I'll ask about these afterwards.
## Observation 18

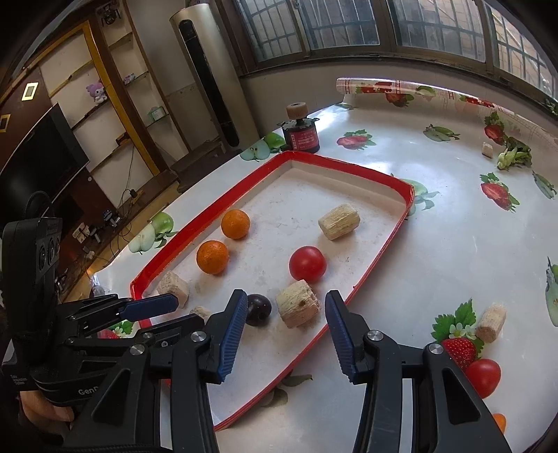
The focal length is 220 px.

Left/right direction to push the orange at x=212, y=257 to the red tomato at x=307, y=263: right.
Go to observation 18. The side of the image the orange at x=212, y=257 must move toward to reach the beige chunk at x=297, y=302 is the right.
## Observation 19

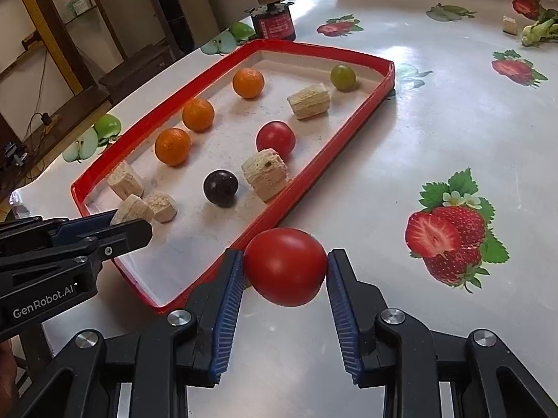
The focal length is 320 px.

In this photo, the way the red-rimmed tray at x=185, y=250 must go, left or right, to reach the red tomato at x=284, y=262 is right.
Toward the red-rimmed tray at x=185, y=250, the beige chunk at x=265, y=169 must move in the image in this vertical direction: down.
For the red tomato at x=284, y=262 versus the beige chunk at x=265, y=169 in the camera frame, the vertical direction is down.
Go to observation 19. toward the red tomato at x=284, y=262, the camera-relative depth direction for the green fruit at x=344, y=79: closer
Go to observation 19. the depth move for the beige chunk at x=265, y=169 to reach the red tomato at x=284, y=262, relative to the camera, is closer
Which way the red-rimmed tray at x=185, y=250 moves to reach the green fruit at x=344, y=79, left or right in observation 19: right.
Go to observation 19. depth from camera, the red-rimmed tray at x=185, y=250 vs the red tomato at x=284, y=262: farther
